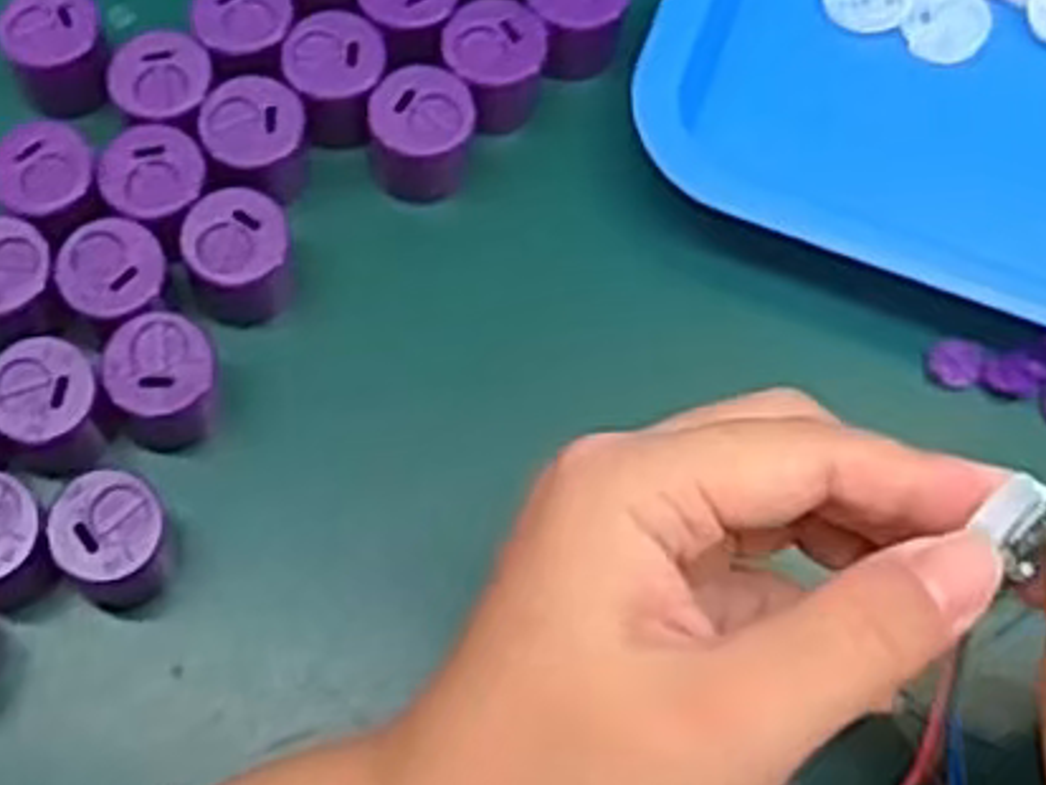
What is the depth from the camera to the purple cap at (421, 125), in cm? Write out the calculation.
Opposite edges: (421, 64), (421, 203)
Physical span across the line of sight: about 3.9 cm
Apparent span = 203 - 64 = 139 px
Focal length: about 1520 px
Distance = focal length * physical span / apparent span = 1520 * 3.9 / 139 = 42.6 cm
